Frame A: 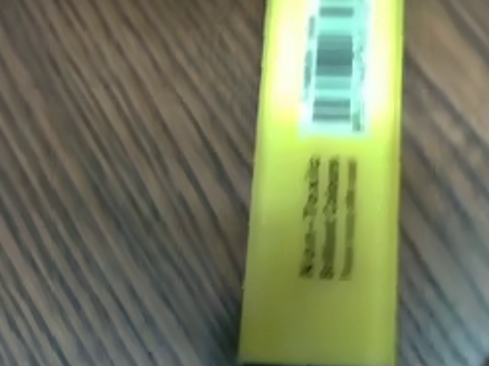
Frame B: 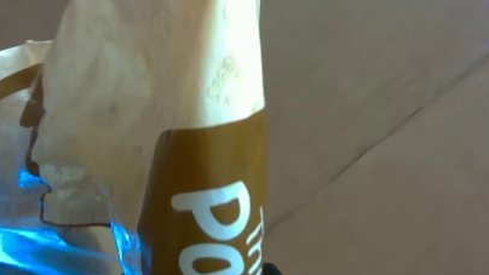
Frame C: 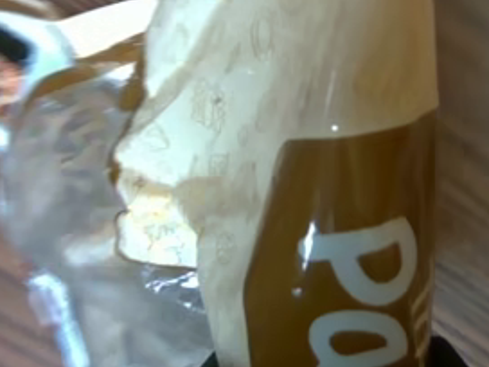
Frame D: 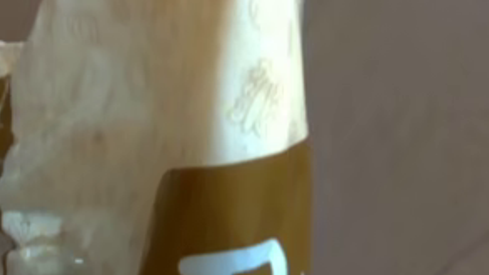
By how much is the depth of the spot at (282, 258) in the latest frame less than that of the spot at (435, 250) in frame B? 159 millimeters
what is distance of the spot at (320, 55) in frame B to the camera about 193 millimeters
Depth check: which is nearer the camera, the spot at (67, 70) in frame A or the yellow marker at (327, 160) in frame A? the yellow marker at (327, 160) in frame A
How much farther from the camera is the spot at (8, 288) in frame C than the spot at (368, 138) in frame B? 38 millimeters
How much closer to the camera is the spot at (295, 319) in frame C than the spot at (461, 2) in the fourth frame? 189 millimeters
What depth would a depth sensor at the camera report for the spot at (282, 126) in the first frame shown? about 109 millimeters
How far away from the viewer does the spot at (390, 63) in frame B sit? about 192 millimeters
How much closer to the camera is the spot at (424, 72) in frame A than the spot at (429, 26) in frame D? 137 millimeters
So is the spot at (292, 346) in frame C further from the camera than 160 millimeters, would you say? no
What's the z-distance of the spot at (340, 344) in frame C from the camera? about 67 millimeters
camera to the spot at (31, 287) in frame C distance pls about 237 millimeters
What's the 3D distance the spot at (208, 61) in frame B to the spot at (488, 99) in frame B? about 182 millimeters
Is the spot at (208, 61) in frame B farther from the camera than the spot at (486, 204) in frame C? no
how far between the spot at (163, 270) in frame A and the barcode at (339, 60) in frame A about 51 millimeters
